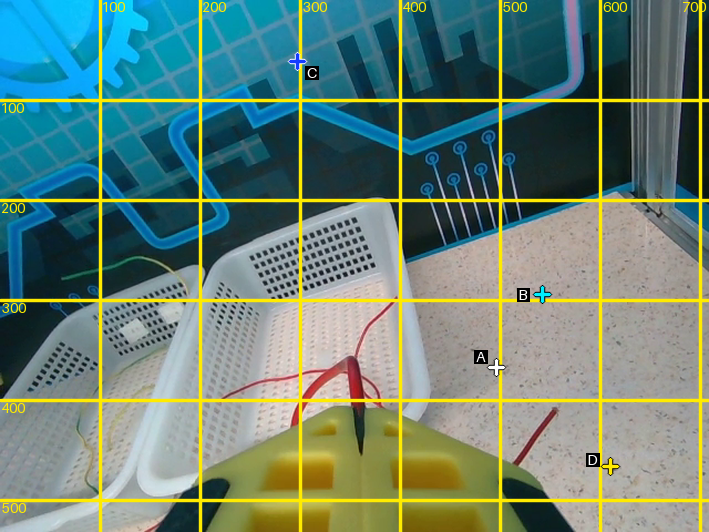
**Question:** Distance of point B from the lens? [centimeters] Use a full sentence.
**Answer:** In this image, the depth of point B is roughly 48.2 centimetres.

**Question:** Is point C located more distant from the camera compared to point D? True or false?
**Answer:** True.

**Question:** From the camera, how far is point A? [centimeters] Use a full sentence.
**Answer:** The distance between the lens and point A is 43.5 centimetres.

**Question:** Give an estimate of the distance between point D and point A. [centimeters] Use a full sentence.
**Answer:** The Euclidean distance from point D to point A measures 12.9 centimetres.

